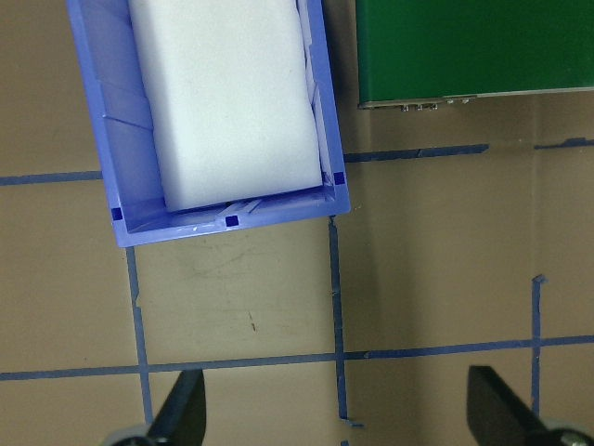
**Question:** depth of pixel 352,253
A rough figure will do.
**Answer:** 20 in

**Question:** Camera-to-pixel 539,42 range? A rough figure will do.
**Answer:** 16 in

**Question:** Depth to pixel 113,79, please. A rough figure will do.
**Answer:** 15 in

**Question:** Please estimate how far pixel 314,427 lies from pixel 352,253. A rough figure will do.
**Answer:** 9 in

